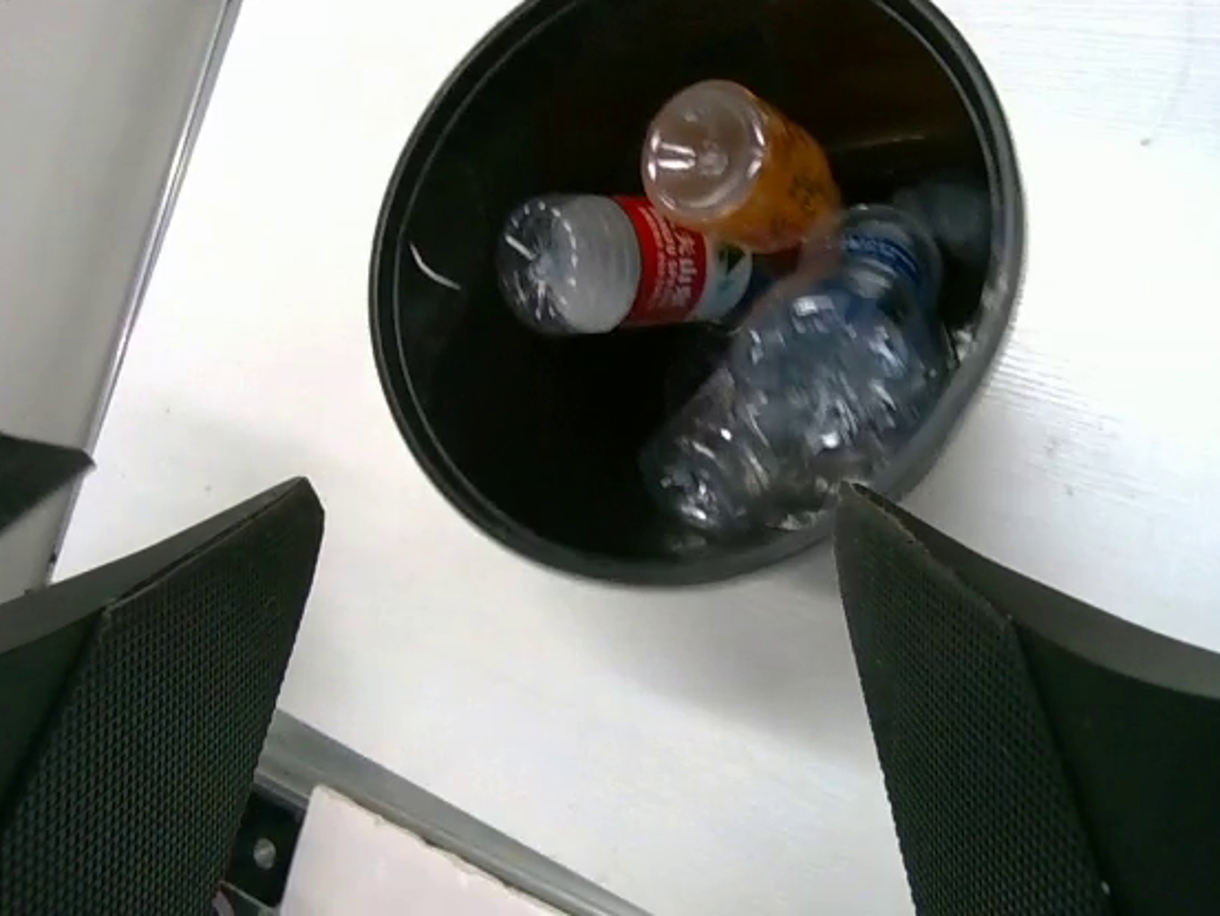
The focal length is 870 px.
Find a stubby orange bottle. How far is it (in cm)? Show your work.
Location: (753, 162)
Edges: (709, 235), (774, 107)
Size in the image = √((774 - 709)² + (235 - 107)²) = 144 px
Physical size ≈ 5.8 cm
Depth = focal length × physical size / size in the image = 870 × 5.8 / 144 = 35.0 cm
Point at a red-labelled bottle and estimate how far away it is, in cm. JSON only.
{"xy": [616, 265], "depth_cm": 37.6}
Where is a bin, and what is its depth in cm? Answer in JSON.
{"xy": [402, 232], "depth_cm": 35.4}
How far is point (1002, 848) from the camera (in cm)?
8.4
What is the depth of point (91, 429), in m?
0.842
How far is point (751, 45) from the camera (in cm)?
35.1
